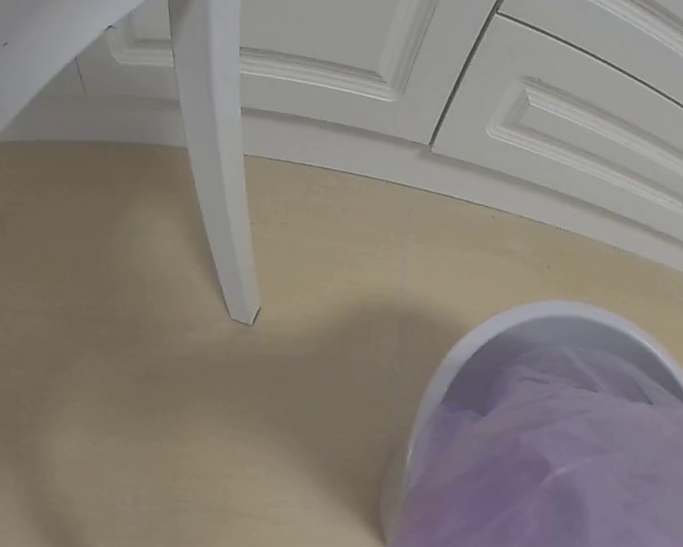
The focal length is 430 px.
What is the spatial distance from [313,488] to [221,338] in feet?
0.592

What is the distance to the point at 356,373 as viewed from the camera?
0.454 meters

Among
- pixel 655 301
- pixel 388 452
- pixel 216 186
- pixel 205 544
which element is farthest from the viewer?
pixel 655 301

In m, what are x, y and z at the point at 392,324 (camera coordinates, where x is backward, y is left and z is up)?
(-0.488, -0.056, -0.056)

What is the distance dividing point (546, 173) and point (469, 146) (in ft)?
0.334

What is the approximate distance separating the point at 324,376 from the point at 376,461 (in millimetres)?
104

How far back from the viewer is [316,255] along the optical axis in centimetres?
52.5

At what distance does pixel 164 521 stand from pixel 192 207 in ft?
1.132

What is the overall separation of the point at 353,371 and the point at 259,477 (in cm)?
14.3

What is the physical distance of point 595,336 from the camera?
24.5cm

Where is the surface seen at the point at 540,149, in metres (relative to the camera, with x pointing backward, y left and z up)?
(-0.478, -0.217, 0.156)

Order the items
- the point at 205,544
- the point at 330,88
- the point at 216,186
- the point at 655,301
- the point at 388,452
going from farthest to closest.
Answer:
the point at 655,301
the point at 330,88
the point at 388,452
the point at 205,544
the point at 216,186

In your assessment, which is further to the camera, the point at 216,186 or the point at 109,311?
the point at 109,311

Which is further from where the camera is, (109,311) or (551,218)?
(551,218)

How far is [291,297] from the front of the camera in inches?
19.46

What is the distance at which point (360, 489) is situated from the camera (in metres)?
0.390

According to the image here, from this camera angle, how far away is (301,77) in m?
0.467

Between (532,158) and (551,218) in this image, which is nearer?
(532,158)

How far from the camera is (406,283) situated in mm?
519

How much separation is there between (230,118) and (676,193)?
0.521 m

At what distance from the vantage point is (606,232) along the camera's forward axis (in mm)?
574

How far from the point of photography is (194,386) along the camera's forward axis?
0.434 m

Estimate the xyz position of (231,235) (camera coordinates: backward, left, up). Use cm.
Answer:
(-34.7, 8.3, 3.0)
